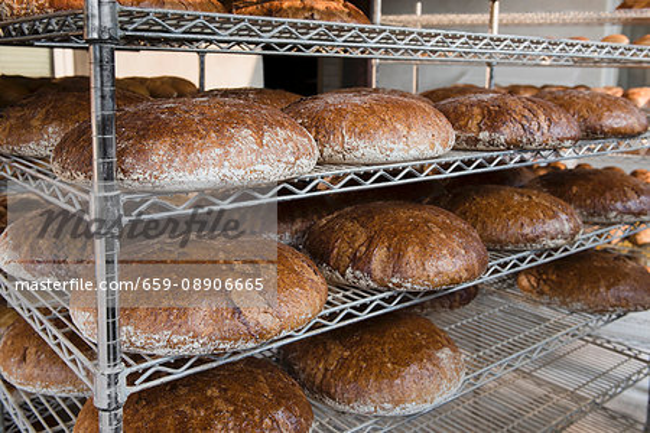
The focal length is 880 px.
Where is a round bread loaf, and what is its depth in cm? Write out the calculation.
Position in the image: (194, 145)
Opposite edges: (55, 150), (312, 142)
Apparent size = sqrt((312 - 55)^2 + (150 - 142)^2) = 257 px
True size ≈ 28.0 cm
Depth = focal length * true size / apparent size = 880 * 28.0 / 257 = 95.9 cm
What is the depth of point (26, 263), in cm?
112.6
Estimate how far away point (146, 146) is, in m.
0.92
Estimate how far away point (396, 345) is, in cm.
124.4
